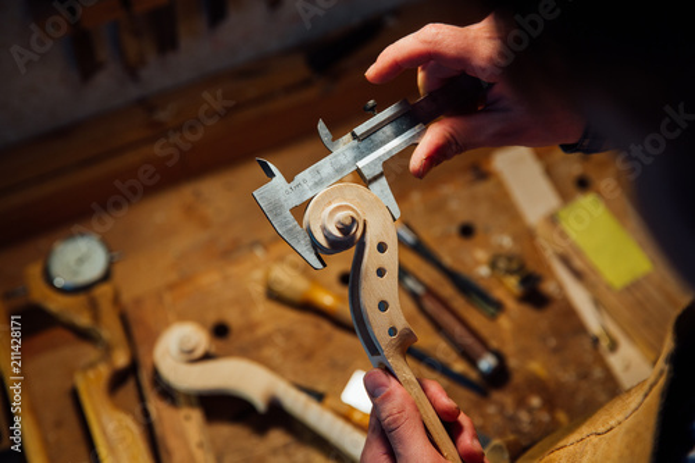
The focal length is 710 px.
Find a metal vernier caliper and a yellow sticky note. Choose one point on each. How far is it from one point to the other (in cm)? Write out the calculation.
Metal vernier caliper: pixel (362, 159), depth ≈ 40.4 cm
Yellow sticky note: pixel (603, 241), depth ≈ 60.7 cm
Difference in the image plane ≈ 21.8 cm
Depth difference = 60.7 - 40.4 = 20.3 cm
Total distance = √(difference in the image plane² + depth difference²) = √(21.8² + 20.3²) = 29.8 cm
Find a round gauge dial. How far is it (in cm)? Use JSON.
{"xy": [78, 262], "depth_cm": 58.1}
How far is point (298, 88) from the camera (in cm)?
66.3
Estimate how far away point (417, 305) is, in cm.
58.4
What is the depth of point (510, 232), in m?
0.618
